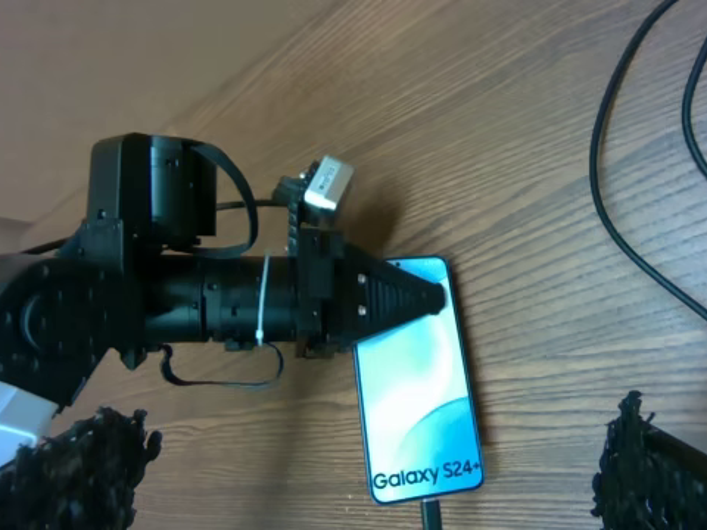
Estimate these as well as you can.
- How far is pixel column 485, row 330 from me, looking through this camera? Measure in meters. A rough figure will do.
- 0.34 m
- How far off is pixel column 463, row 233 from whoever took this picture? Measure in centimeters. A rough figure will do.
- 36 cm
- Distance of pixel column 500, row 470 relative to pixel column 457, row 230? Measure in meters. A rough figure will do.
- 0.18 m
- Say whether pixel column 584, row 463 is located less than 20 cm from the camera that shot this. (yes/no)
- no
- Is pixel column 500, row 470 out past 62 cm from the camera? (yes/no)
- no
